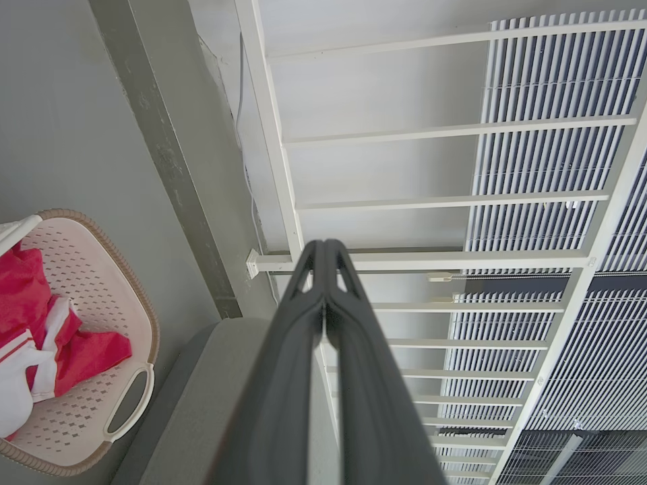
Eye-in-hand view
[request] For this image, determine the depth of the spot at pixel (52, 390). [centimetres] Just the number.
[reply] 41.3
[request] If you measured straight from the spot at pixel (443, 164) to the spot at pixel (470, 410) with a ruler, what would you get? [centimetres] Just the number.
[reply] 112.4
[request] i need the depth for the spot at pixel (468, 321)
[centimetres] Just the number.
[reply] 120.2
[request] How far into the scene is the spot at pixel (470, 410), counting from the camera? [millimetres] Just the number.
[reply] 1483
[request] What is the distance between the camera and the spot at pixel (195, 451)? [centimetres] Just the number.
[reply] 53.2
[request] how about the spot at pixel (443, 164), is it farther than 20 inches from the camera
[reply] Yes
